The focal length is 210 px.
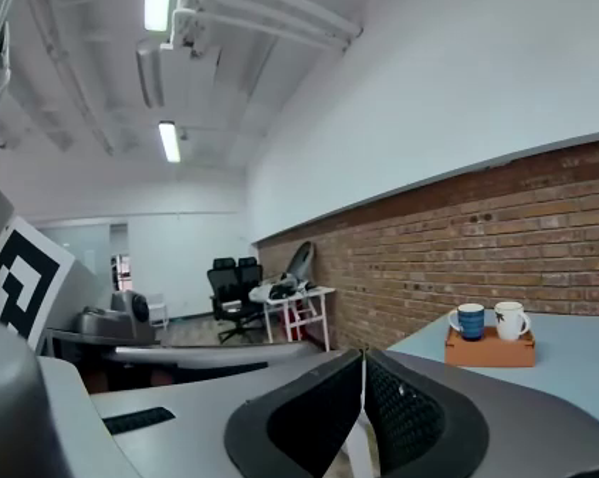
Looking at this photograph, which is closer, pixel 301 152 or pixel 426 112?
pixel 426 112

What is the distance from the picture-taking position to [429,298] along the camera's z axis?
1.014 meters

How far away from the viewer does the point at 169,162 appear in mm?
4111

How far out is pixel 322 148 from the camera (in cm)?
177.0

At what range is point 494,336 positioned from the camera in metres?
0.387

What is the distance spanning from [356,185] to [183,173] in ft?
13.218

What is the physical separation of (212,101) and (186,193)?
210.1 centimetres

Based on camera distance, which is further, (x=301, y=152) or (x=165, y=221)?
(x=165, y=221)

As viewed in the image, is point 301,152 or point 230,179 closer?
point 301,152

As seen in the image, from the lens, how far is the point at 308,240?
2376 millimetres

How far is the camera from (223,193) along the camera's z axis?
4.471m

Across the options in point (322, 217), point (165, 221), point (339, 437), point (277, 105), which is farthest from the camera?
point (165, 221)

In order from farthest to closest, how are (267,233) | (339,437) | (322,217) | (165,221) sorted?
(165,221), (267,233), (322,217), (339,437)

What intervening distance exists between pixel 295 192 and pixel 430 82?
167.3cm

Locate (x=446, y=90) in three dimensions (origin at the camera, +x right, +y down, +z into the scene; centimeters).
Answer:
(63.0, -71.7, 72.5)

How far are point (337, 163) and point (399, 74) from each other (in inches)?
29.96

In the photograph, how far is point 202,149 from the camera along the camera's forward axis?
3842 millimetres

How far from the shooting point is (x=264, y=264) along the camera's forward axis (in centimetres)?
413.3

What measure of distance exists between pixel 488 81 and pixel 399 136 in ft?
1.737

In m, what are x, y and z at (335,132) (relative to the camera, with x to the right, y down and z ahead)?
(0.252, -0.842, 1.590)

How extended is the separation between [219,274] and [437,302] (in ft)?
9.480

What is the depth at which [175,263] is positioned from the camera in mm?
4112

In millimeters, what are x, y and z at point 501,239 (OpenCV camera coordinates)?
(847, -7, 652)
